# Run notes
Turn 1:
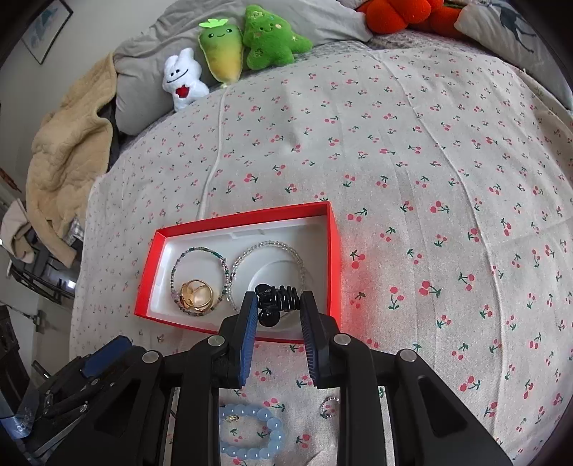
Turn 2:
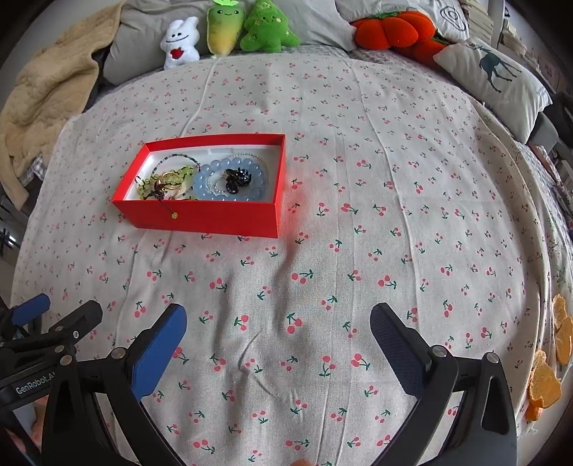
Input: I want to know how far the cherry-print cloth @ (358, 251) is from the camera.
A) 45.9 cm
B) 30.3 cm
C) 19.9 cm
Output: C
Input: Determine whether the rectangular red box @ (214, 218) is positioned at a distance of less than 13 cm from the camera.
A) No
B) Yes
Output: A
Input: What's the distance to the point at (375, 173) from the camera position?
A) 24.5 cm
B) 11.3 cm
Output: A
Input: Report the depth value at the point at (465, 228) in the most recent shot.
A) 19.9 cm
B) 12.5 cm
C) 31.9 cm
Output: A
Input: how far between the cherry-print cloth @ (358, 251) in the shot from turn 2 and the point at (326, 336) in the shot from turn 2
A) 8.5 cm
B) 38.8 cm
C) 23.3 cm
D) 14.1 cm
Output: A
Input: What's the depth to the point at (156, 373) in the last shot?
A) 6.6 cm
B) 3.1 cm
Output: A
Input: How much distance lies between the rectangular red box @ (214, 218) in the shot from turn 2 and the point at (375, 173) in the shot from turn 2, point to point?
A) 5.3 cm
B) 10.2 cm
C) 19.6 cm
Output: C
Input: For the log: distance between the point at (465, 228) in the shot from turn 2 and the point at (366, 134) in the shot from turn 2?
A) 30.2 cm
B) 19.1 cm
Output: B
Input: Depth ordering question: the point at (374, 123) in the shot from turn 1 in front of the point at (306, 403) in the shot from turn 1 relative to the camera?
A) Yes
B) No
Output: B
